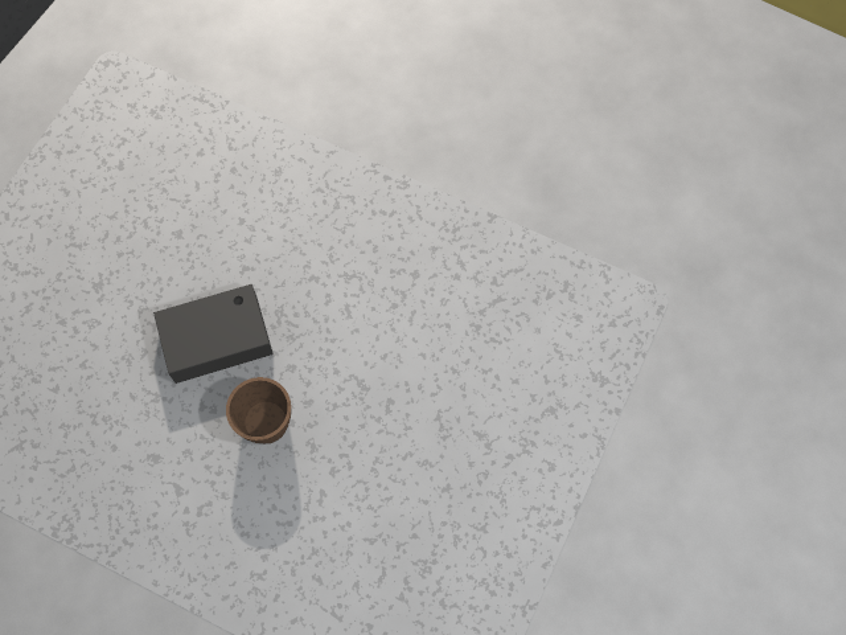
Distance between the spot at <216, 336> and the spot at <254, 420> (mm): 69 mm
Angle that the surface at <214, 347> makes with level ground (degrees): 0°
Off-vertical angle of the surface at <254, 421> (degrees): 90°
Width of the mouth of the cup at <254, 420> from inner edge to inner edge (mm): 42 mm
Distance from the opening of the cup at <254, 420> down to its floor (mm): 34 mm
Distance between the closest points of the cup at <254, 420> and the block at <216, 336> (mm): 29 mm
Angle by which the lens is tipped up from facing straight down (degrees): 21°
